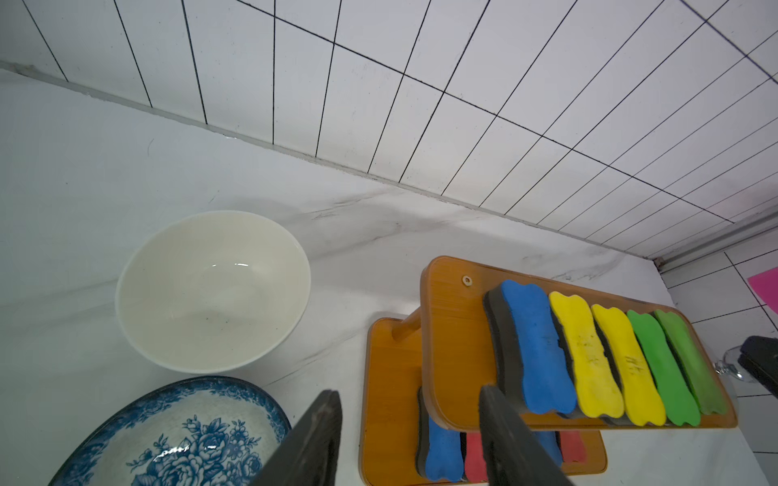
With the gripper as reference, the end blue eraser near (534, 348) sits to the right.
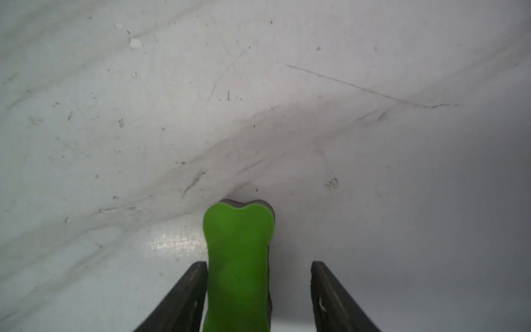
With the gripper as reference, the loose green eraser near (238, 259) sits to the left.
